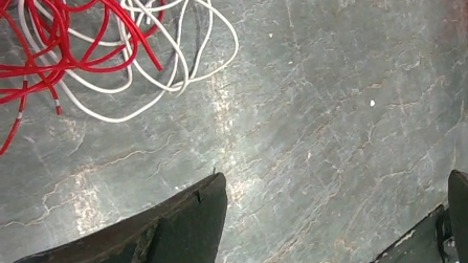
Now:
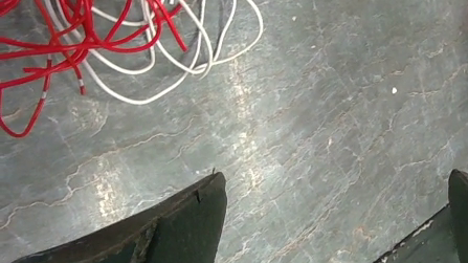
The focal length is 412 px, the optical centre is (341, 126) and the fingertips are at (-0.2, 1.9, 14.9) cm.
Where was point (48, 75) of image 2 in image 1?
[24, 95]
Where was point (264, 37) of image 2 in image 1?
[241, 54]
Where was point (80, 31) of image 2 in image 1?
[56, 52]
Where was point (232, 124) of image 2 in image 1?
[211, 139]
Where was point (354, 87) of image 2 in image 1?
[332, 101]
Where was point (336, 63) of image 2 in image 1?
[314, 78]
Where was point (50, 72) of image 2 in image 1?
[26, 93]
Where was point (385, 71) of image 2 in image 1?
[363, 85]
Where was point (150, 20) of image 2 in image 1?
[126, 40]
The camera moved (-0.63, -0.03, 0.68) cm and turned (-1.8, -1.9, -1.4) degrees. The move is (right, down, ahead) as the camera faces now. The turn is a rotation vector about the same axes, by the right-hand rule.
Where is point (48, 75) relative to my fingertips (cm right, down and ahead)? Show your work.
Same point in image 1: (24, 95)
Lens distortion: small
With the camera's turn undone = (24, 95) rotated by (1.8, 1.9, 1.4) degrees = (45, 75)
Shift in x = 45 - 48 = -3 px, too small to triangulate
Depth ≈ 17.5 cm
Right of the camera ≈ -12.6 cm
Down from the camera ≈ -2.2 cm
Offset = (right, down, depth) - fingertips = (-12.6, -2.2, 17.5) - (-0.2, 1.9, 14.9) = (-12.4, -4.1, 2.6) cm
Between the fingers? no
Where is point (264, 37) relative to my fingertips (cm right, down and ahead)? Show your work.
Same point in image 1: (241, 54)
Lens distortion: small
With the camera's turn undone = (241, 54) rotated by (1.8, 1.9, 1.4) degrees = (257, 39)
Shift in x = 257 - 264 = -7 px, too small to triangulate
Depth ≈ 26.5 cm
Right of the camera = (x - centre x) × depth / focal length = (264 - 341) × 26.5 / 412 = -5.0 cm
Down from the camera = (y - centre y) × depth / focal length = (37 - 126) × 26.5 / 412 = -5.7 cm
Offset = (right, down, depth) - fingertips = (-5.0, -5.7, 26.5) - (-0.2, 1.9, 14.9) = (-4.8, -7.6, 11.6) cm
Between the fingers? no
